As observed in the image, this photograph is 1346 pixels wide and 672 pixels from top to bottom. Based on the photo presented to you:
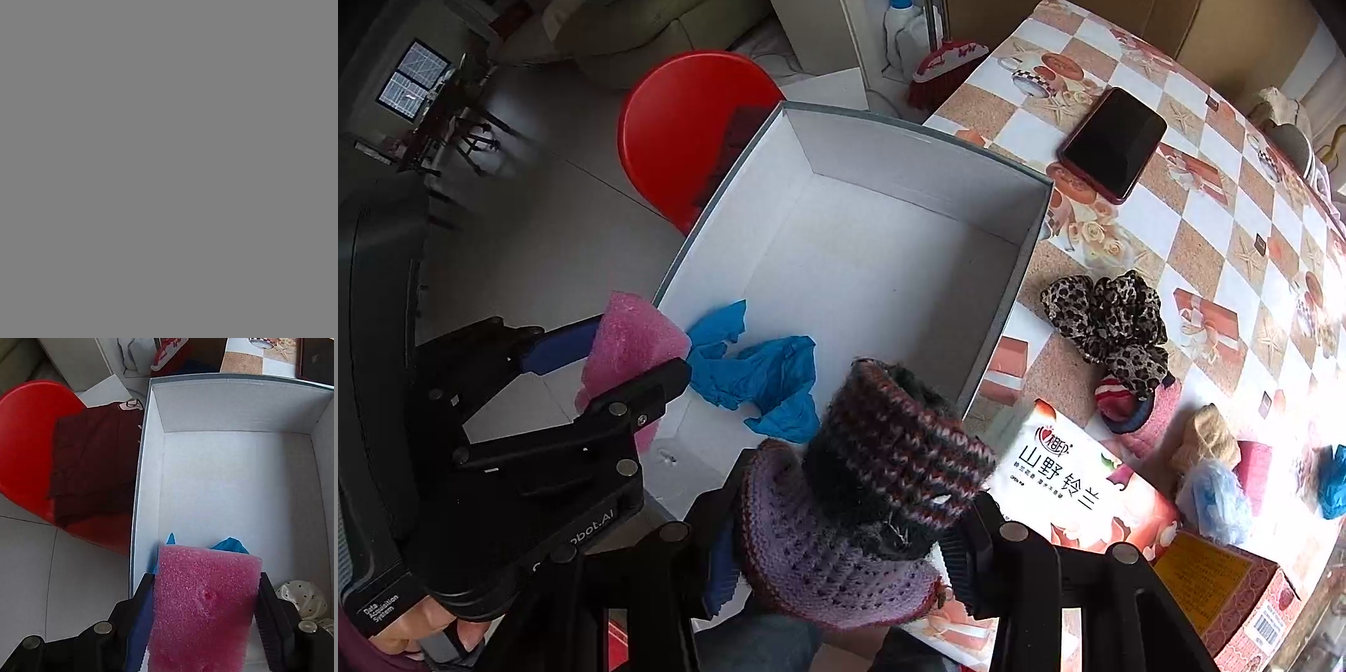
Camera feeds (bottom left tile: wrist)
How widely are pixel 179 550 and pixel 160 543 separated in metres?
0.170

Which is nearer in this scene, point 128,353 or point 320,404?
point 320,404

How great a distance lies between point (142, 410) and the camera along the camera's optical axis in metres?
0.632

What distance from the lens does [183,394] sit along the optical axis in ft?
0.821

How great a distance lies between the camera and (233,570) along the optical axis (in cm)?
10.2

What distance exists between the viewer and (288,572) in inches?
9.62

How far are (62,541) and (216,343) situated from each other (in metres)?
1.003

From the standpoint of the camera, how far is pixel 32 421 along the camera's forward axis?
1.708 feet

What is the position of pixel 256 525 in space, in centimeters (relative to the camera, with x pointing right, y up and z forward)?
(10.0, -2.2, 26.7)

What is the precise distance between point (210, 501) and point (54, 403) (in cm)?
49.8

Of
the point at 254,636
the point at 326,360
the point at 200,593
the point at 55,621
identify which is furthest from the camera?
the point at 55,621

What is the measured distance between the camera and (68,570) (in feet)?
2.876

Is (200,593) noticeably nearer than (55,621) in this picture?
Yes

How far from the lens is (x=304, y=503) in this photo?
26.4 cm

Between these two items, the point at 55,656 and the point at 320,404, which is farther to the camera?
the point at 320,404

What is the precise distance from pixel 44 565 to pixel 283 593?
0.927 m

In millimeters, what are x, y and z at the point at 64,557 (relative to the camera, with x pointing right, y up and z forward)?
(-399, -194, 893)

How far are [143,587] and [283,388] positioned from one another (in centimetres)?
23.7

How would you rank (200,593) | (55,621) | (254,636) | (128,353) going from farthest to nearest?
(128,353) > (55,621) > (254,636) > (200,593)

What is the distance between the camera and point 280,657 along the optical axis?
0.062 metres

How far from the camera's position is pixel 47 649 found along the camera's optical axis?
7.1 cm

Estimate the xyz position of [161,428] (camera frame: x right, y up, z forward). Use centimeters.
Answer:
(-0.8, 9.3, 29.9)

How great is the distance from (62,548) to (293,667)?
966 mm
